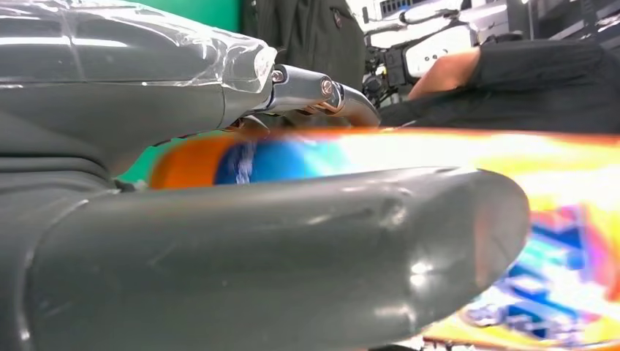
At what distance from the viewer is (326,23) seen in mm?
555

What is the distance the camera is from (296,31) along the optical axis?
0.54 meters

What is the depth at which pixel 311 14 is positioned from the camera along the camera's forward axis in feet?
1.79

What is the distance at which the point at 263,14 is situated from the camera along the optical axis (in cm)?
56.2

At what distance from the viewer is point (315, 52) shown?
21.36 inches

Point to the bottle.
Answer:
(556,220)

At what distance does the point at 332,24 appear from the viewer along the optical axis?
1.842 ft

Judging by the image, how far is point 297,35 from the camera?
0.54 metres

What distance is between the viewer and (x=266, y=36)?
1.829ft
